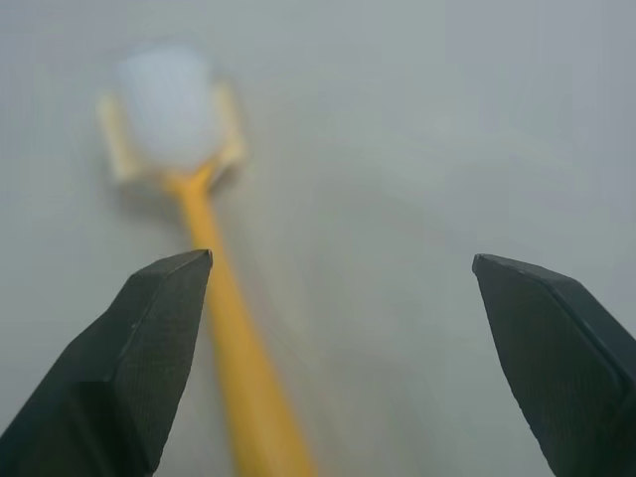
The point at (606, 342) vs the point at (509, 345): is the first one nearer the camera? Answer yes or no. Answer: yes
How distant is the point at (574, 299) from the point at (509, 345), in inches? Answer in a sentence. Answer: The actual distance between the point at (509, 345) and the point at (574, 299) is close to 0.8 in.
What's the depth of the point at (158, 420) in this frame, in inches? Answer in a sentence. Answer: The z-distance from the camera to the point at (158, 420) is 2.7 in.
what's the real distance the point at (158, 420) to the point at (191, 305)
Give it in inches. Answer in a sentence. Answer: The point at (158, 420) and the point at (191, 305) sit about 1.0 in from each other.
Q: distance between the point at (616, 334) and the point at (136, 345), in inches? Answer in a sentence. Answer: The segment joining the point at (616, 334) and the point at (136, 345) has a length of 3.0 in.
